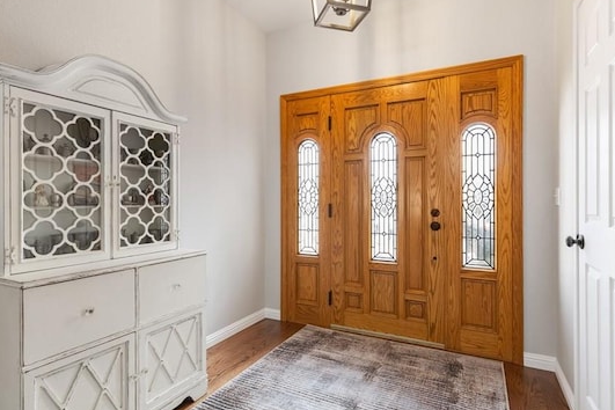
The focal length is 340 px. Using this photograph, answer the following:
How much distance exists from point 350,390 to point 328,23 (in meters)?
2.25

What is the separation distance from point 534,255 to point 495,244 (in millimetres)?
264

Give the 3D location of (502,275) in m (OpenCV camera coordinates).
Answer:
(1.50, 0.54, 2.60)

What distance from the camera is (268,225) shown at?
3.60 meters

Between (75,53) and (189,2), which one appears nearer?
(75,53)

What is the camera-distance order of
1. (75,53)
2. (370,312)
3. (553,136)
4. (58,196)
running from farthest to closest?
(370,312) > (553,136) > (75,53) > (58,196)

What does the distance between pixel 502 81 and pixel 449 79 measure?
15.0 inches

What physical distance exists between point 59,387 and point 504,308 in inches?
111

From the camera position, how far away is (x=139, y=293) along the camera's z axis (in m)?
1.80

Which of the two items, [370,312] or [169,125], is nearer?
[169,125]

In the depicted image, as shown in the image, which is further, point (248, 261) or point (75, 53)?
point (248, 261)

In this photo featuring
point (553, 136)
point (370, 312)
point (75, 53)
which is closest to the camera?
point (75, 53)

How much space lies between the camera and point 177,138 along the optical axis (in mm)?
2260

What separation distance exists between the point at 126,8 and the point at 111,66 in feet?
2.47

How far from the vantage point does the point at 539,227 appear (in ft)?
8.20

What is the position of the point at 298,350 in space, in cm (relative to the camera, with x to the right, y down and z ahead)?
(-8, 119, 279)

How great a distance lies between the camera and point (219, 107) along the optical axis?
9.88ft

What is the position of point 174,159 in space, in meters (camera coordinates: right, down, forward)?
(-0.88, -0.30, 2.23)

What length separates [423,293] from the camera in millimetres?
2892

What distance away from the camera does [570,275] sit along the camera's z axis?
81.2 inches

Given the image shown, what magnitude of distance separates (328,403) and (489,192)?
6.36ft

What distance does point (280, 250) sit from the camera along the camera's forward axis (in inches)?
139

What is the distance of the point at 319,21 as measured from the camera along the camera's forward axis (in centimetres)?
187
